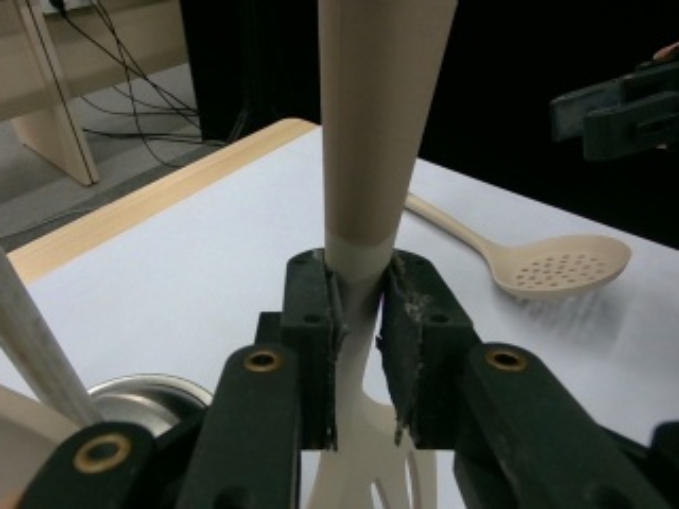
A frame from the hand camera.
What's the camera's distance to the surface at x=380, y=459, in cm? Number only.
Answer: 15
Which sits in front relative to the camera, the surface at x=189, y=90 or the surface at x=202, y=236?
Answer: surface at x=202, y=236
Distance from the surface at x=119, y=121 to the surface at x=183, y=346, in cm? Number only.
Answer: 200
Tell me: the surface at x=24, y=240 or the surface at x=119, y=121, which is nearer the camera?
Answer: surface at x=24, y=240
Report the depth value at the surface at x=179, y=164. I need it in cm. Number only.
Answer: 176
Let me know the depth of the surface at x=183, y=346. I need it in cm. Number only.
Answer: 35
